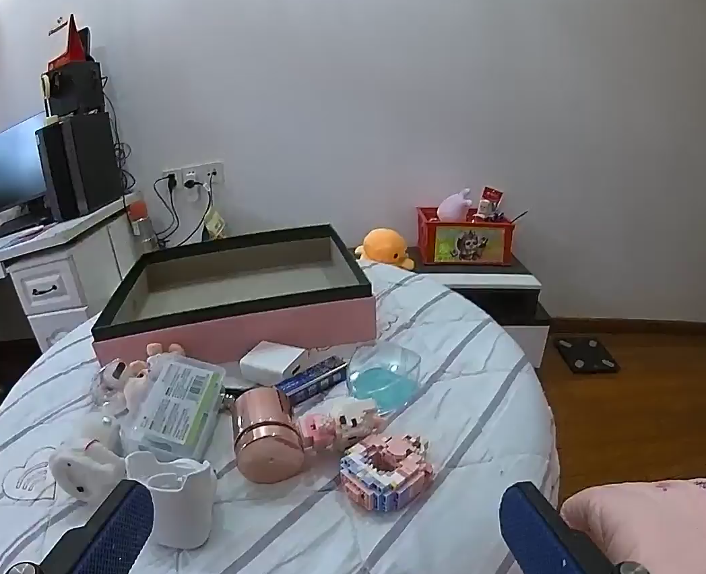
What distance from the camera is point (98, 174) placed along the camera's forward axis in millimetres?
1277

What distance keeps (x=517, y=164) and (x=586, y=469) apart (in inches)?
44.74

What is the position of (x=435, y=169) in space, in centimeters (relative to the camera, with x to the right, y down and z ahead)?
(31.6, -45.9, 153.9)

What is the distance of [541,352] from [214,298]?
125.1cm

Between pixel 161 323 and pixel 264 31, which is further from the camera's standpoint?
pixel 264 31

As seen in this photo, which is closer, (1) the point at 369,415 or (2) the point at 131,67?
(1) the point at 369,415

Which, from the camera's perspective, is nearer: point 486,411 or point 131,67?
point 486,411

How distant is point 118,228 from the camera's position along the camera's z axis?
1.370m

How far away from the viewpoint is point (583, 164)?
4.939 ft

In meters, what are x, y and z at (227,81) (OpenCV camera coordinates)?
(-0.445, -0.794, 1.384)

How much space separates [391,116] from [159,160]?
906 millimetres

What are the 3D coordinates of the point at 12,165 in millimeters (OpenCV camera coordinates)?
(-1402, -612, 1276)

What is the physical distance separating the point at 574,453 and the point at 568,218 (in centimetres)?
97.1

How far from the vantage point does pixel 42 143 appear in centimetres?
108.4

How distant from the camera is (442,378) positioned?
35.0 cm

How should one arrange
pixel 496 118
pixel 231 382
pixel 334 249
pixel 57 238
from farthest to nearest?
pixel 496 118, pixel 57 238, pixel 334 249, pixel 231 382

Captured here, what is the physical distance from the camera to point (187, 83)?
1374mm

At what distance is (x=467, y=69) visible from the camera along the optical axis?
1381 millimetres

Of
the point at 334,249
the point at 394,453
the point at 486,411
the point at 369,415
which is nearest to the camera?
the point at 394,453

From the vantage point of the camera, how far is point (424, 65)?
4.528 feet

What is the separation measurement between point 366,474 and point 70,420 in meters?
0.278

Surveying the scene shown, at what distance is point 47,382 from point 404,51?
58.91 inches

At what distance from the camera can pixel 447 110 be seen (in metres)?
1.449
